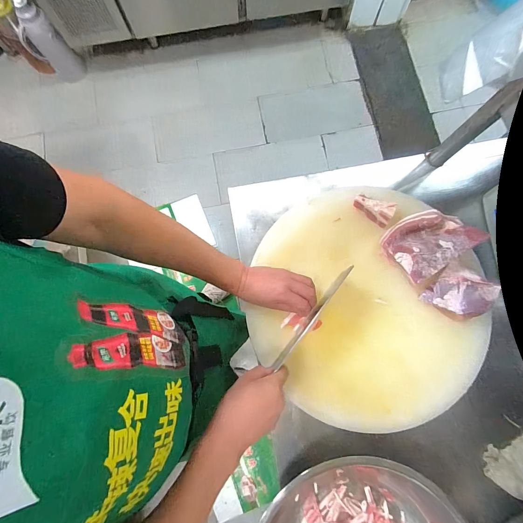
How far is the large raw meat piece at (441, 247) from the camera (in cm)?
52.8
